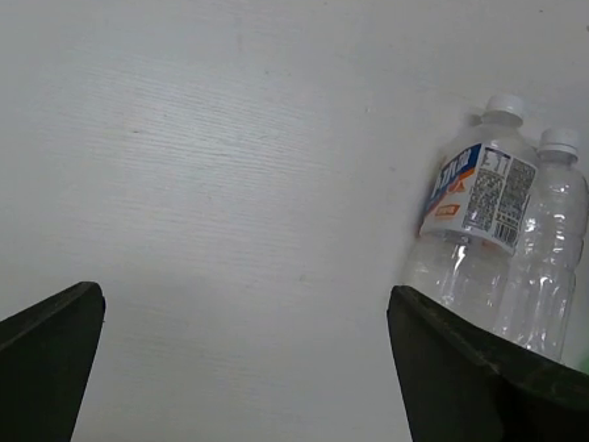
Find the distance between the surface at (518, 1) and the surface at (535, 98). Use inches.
approx 3.5 inches
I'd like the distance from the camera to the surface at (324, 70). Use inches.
I'd say 17.0 inches.
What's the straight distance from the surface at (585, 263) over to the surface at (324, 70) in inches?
roughly 11.8 inches
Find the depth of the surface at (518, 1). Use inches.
19.3 inches, roughly.
